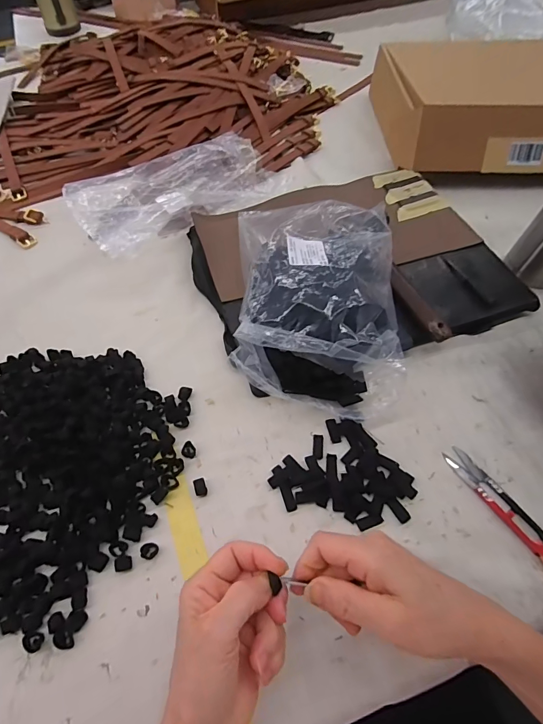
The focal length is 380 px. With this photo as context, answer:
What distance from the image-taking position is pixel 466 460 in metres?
0.383

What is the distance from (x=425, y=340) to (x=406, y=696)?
31.0cm

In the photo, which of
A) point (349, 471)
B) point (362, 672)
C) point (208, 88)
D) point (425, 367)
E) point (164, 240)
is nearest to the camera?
point (362, 672)

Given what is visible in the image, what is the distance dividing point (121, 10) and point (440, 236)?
1.076 metres

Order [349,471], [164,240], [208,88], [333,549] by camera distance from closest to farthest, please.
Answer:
1. [333,549]
2. [349,471]
3. [164,240]
4. [208,88]

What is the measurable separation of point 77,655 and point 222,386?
0.254 m

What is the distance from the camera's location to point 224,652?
0.714 ft

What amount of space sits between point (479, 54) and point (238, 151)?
0.449m

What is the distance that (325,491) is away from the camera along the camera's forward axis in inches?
14.03

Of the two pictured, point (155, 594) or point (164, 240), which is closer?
point (155, 594)

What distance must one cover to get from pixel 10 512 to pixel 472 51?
3.077 ft

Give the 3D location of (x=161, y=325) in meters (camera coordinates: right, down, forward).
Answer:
(-0.133, -0.044, 0.449)

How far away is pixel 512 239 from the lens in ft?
1.808

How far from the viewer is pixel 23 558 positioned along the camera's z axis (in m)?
0.306

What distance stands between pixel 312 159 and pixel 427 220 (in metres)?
0.225

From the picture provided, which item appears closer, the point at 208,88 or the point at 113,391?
the point at 113,391

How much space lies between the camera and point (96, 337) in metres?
0.432

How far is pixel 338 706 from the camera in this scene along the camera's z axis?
11.16 inches

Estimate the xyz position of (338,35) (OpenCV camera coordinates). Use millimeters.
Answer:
(161, -804, 964)

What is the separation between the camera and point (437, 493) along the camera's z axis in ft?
1.207

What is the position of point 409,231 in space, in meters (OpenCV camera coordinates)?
(0.180, -0.172, 0.526)

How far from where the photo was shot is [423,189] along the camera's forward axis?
0.570 meters

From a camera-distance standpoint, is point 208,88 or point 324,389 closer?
point 324,389
